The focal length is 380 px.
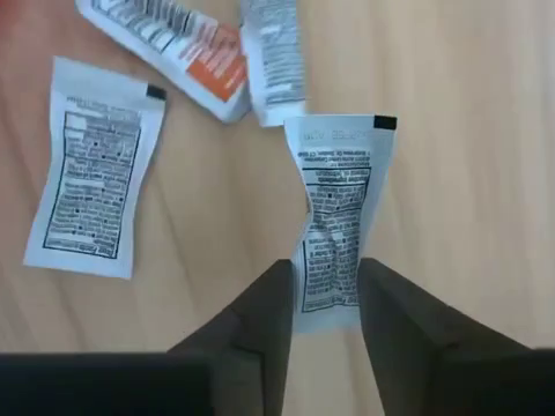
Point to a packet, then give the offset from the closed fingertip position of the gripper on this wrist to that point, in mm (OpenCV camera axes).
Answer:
[335, 220], offset (0, -16, -10)

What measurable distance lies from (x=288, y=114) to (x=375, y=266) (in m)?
0.055

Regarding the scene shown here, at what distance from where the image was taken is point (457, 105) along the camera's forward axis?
0.444 feet

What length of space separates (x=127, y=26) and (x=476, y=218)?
0.138 meters

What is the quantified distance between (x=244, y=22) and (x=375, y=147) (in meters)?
0.059

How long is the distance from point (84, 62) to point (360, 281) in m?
0.103

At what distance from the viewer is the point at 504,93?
138mm

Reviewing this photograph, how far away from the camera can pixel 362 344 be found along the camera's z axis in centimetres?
14.0

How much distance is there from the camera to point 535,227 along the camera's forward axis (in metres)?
0.146

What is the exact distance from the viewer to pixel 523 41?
13.7 centimetres

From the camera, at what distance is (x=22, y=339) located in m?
0.120

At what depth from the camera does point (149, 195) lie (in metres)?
0.121

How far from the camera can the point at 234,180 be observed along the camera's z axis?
0.125 m

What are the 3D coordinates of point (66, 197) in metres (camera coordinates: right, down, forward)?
(-0.064, -0.003, 0.116)

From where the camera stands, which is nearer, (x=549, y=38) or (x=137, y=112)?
(x=137, y=112)

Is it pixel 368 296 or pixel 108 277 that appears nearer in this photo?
pixel 368 296

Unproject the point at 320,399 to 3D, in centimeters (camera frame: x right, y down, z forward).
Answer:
(1.6, 7.2, 13.9)

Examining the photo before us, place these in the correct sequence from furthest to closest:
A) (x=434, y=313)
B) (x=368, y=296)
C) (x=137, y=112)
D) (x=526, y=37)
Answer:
(x=526, y=37) > (x=137, y=112) > (x=368, y=296) > (x=434, y=313)
